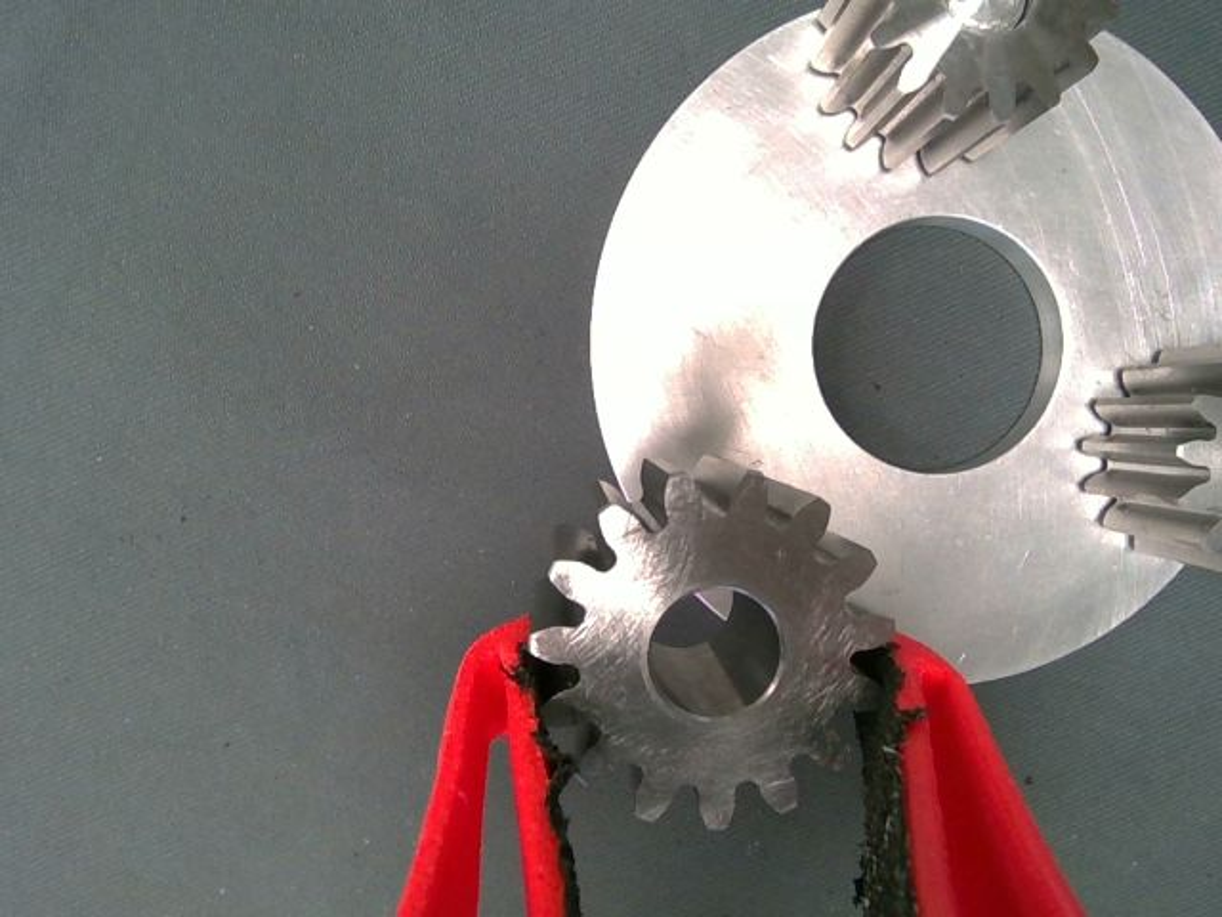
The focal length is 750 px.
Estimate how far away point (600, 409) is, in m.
0.142
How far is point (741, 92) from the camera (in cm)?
13.8
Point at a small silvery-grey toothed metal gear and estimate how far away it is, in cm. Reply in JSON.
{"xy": [1159, 449], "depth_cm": 12.6}
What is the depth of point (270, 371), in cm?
14.5
